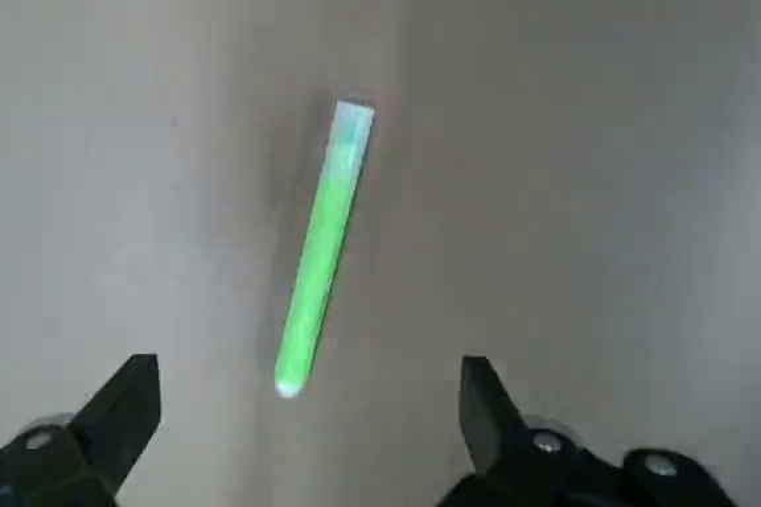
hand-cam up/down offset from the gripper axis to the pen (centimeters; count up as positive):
2.1
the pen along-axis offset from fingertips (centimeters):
6.3
